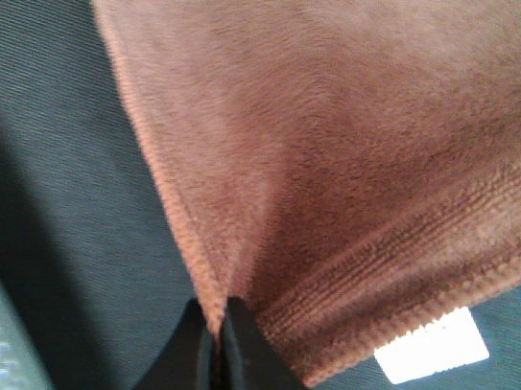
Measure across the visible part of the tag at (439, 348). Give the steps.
Actual span ~ 5.5 cm
Endpoints: (385, 375), (478, 330)
Apparent span = sqrt((478 - 385)**2 + (375 - 330)**2) = 103 px
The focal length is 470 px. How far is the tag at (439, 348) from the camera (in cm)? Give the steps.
Depth = focal length * actual span / apparent span = 470 * 5.5 / 103 = 25.1 cm
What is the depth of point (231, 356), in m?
0.090
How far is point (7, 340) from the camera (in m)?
0.268
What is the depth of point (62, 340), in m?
0.279
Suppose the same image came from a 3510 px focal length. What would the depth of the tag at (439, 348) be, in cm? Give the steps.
Depth = focal length * actual span / apparent span = 3510 * 5.5 / 103 = 187.4 cm
